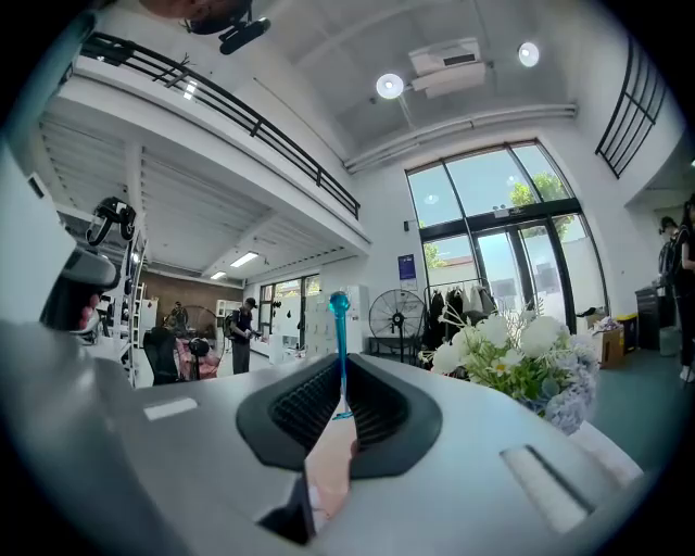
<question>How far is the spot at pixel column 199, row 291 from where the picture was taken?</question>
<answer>4.31m.</answer>
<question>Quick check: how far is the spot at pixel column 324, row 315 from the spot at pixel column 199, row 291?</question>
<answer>4.69m.</answer>
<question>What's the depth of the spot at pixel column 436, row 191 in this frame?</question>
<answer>3.00m.</answer>
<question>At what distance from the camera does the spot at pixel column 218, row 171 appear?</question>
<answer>1.15m.</answer>
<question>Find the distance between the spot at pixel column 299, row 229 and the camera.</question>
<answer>2.79m.</answer>
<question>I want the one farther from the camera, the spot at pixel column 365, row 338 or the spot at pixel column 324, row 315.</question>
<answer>The spot at pixel column 324, row 315.</answer>
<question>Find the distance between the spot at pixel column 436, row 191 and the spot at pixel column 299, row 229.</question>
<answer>2.92m.</answer>
